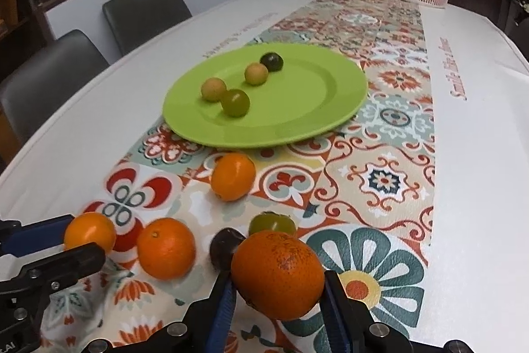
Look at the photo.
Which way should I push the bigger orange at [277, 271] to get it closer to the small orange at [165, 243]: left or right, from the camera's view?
Left.
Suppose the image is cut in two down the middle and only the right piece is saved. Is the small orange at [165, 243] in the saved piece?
No.
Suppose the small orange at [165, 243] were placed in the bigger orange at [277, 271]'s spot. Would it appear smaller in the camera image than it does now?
No.
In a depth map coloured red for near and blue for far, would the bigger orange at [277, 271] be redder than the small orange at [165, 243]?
Yes.
